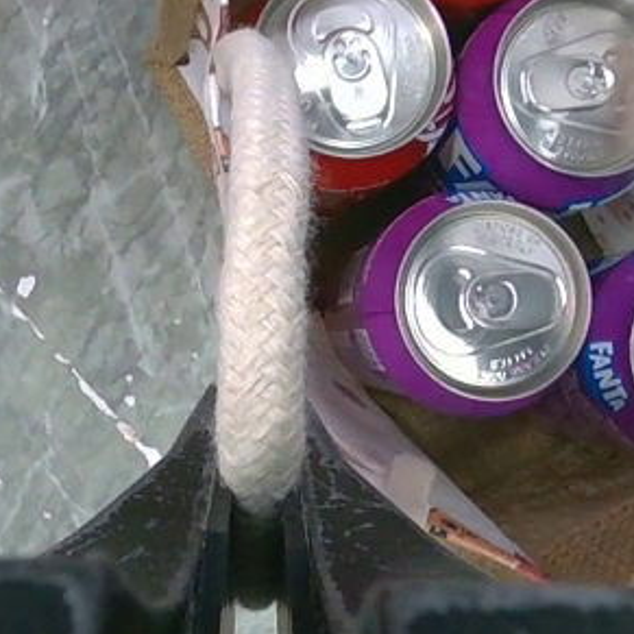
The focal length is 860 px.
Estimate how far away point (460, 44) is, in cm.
26.7
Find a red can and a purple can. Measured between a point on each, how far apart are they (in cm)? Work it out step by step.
Red can: pixel (362, 33), depth ~ 22.9 cm
Purple can: pixel (458, 314), depth ~ 22.7 cm
Difference across the image ~ 7.9 cm
Depth difference = 22.9 - 22.7 = 0.2 cm
Total distance = sqrt(difference across the image**2 + depth difference**2) = sqrt(7.9**2 + 0.2**2) = 7.9 cm
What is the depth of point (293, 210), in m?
0.095
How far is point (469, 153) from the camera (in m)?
0.245
